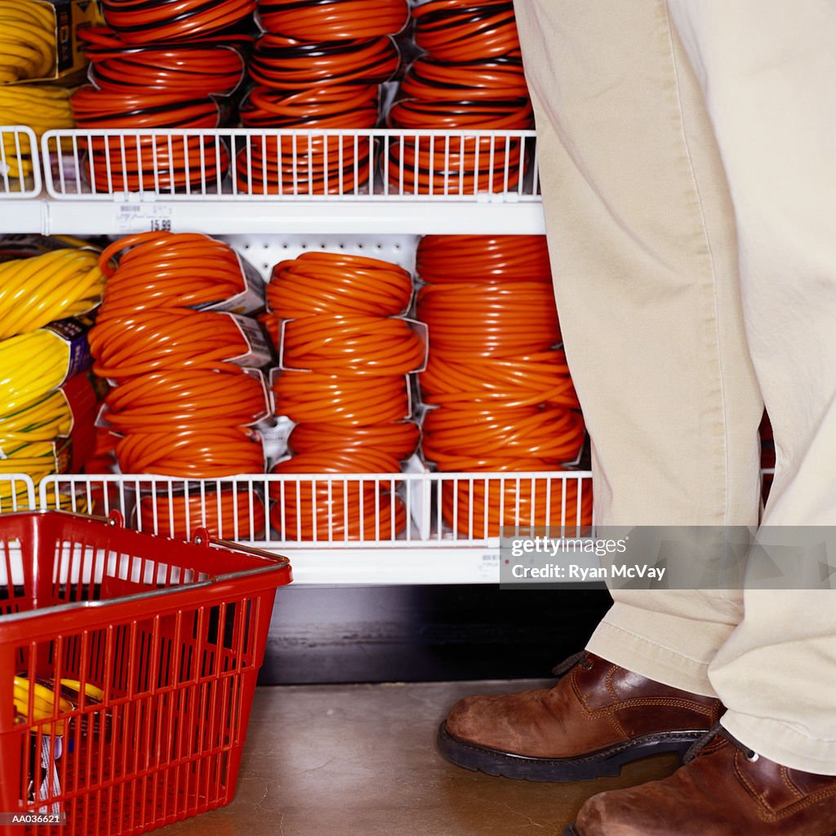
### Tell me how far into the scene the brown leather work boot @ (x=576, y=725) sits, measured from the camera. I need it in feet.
4.7 feet

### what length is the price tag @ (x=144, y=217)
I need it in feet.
0.2 feet

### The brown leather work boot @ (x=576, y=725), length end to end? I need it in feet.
1.0 feet

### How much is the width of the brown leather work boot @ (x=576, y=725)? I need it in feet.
0.4 feet

